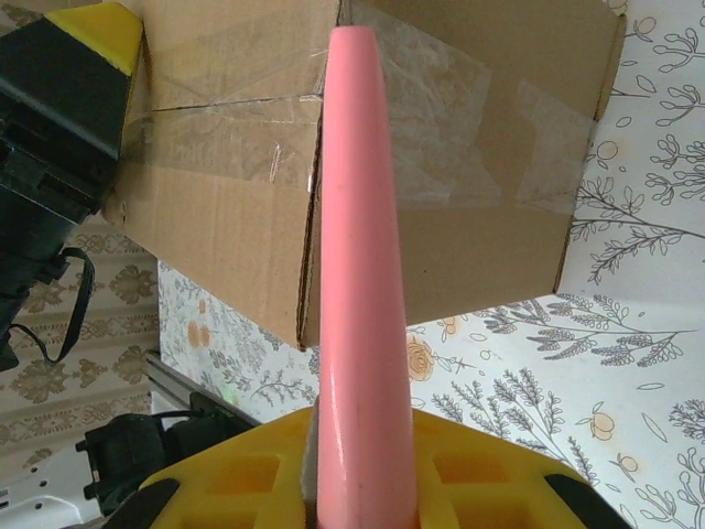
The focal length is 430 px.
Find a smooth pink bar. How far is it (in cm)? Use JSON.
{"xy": [366, 438], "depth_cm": 5.5}
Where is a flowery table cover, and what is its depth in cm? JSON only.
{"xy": [588, 375], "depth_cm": 21.6}
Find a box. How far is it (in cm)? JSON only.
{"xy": [500, 83], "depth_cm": 15.3}
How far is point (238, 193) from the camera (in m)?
0.139
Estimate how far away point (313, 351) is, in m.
0.389
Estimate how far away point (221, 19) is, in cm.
14.3
